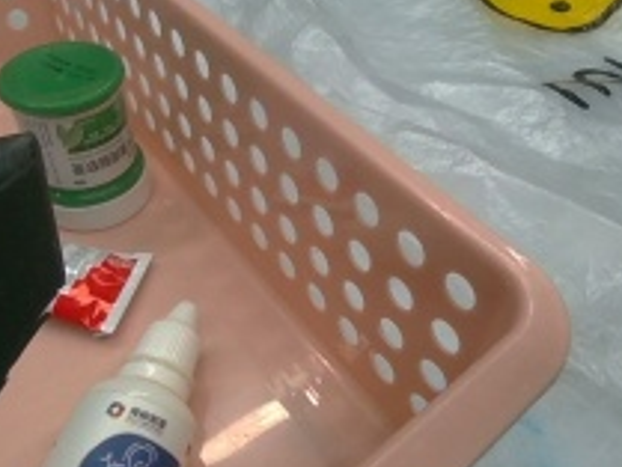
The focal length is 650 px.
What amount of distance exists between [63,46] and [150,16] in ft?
0.117

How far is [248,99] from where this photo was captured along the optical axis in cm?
17.7

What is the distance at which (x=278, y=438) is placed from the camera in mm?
185

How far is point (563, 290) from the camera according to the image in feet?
0.728

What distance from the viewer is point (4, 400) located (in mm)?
192

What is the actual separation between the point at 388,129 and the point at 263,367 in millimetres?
127

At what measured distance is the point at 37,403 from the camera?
0.629 ft

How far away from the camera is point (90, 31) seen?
0.264 m

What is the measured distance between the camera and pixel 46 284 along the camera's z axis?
0.083 m

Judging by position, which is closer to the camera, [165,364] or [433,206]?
[433,206]

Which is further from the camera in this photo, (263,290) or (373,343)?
(263,290)

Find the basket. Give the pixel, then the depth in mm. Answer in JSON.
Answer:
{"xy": [430, 287], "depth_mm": 143}

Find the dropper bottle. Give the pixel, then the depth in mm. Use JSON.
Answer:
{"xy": [117, 456], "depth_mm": 150}

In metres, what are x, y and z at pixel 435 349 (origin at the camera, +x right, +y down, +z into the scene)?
(0.029, 0.027, 0.151)

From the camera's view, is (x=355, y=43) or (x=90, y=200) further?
(x=355, y=43)

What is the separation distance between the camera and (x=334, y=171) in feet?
0.510

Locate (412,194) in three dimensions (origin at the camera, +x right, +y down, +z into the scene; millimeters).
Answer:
(22, -8, 136)

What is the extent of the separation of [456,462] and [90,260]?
0.159m

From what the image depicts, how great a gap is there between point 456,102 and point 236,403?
169 millimetres
